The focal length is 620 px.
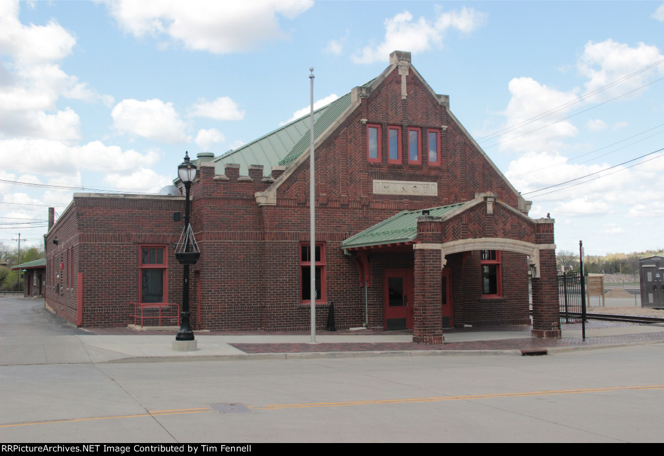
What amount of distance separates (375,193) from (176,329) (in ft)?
27.6

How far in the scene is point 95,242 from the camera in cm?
2092

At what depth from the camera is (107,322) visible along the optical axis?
21.0 metres

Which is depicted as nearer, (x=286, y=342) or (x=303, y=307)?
(x=286, y=342)

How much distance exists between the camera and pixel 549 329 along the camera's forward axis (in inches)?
765

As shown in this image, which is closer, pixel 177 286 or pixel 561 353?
pixel 561 353

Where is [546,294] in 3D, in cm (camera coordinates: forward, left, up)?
(1934, -666, -205)

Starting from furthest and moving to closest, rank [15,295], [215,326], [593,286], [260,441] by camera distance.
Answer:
[15,295], [593,286], [215,326], [260,441]

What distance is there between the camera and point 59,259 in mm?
27734

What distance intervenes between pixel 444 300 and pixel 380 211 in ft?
13.3

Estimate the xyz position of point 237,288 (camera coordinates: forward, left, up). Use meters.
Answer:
(20.92, 3.18, -2.04)

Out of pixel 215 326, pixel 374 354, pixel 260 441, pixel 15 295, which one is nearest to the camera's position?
pixel 260 441

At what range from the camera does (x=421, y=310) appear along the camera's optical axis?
1783 centimetres

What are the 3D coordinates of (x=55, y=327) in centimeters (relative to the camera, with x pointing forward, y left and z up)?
(2117, 937, -338)

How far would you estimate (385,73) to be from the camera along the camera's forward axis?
23.2 metres

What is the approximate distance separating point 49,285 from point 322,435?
29828mm

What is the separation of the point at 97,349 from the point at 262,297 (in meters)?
6.61

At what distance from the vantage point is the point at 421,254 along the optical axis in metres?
17.8

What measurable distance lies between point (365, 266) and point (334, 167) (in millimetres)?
3690

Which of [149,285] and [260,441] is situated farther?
[149,285]

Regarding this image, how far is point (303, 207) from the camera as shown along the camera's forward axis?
21.6m

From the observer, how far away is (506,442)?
7086mm

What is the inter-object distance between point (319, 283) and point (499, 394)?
473 inches
